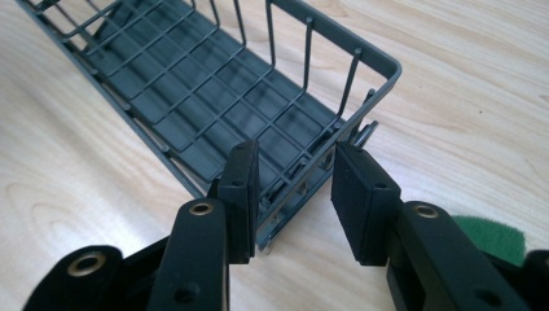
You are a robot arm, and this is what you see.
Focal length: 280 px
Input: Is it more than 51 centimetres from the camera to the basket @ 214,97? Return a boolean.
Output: false
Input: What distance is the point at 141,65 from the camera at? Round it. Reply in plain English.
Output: The point at 141,65 lies at roughly 24 centimetres from the camera.
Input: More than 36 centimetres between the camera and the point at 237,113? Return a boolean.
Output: false
